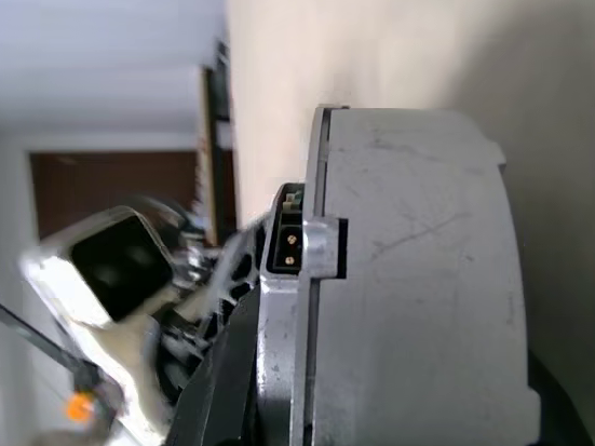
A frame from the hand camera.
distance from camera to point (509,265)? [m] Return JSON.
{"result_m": 0.061}
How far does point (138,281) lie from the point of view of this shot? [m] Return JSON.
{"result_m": 0.182}
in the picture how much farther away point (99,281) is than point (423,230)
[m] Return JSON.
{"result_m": 0.112}
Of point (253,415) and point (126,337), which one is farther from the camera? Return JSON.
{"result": "point (126,337)"}
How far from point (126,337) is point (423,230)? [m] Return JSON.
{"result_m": 0.144}
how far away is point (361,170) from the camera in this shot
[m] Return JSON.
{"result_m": 0.070}
